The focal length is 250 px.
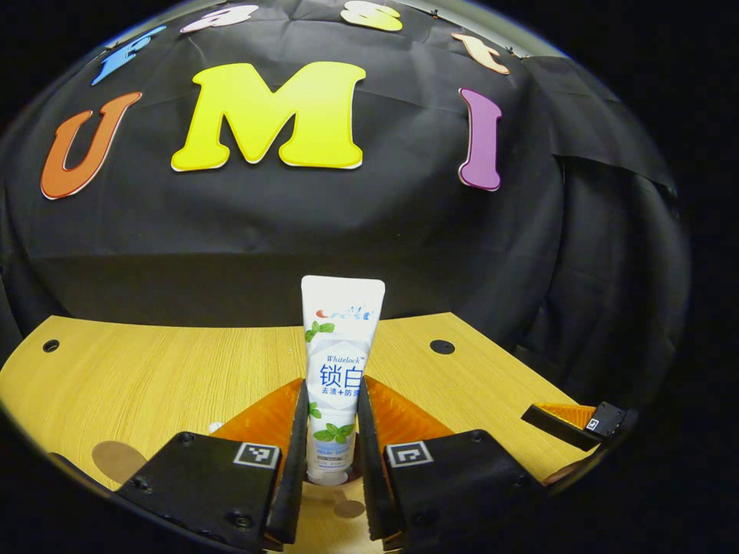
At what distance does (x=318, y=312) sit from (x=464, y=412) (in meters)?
0.31

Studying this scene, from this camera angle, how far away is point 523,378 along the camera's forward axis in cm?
37.1

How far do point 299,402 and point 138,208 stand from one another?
0.44 metres

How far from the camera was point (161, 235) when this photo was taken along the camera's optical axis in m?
0.30

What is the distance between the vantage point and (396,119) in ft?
1.33

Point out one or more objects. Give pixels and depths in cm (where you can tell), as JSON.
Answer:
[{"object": "white toothpaste tube", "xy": [338, 362], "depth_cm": 11.7}, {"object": "coaster", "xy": [113, 458]}]

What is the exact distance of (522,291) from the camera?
652mm

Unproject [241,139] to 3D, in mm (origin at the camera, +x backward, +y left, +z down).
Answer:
(-312, 203, -268)

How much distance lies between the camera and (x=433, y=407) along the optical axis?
293 mm

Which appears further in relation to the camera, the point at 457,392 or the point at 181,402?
the point at 457,392

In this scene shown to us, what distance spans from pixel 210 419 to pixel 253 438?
0.23 meters

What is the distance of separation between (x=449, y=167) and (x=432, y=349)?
1.393ft

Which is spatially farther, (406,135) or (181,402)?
(406,135)

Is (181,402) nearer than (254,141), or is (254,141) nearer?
(181,402)

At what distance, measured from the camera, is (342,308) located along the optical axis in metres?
0.11

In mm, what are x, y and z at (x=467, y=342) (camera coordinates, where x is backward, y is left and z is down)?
(-488, -217, 158)

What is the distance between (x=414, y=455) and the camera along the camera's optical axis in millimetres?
61

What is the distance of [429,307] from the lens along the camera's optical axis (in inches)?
23.22
